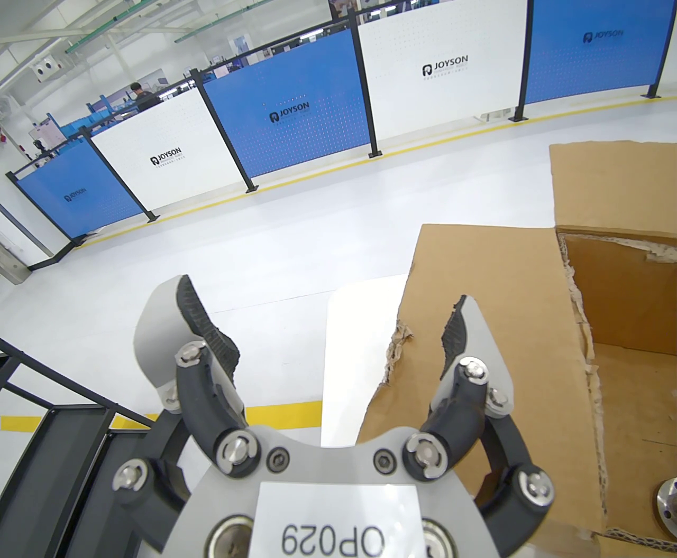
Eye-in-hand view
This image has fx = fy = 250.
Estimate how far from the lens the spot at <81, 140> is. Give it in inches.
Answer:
About 101in.
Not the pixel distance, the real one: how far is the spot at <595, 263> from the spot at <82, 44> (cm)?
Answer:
About 602cm.
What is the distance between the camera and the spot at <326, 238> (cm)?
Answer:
About 181cm.
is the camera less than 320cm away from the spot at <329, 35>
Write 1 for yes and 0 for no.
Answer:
1
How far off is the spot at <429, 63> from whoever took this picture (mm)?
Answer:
About 2096mm.
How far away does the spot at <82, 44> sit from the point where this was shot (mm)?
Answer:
About 3194mm.
